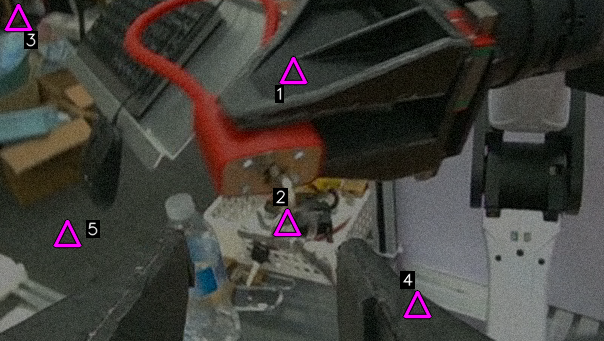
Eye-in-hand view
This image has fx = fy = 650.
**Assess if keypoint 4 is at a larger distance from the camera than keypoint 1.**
No

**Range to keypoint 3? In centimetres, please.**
About 457.2 centimetres

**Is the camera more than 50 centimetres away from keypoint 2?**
Yes

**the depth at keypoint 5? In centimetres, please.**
About 249.2 centimetres

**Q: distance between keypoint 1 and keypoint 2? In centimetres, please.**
About 80.1 centimetres

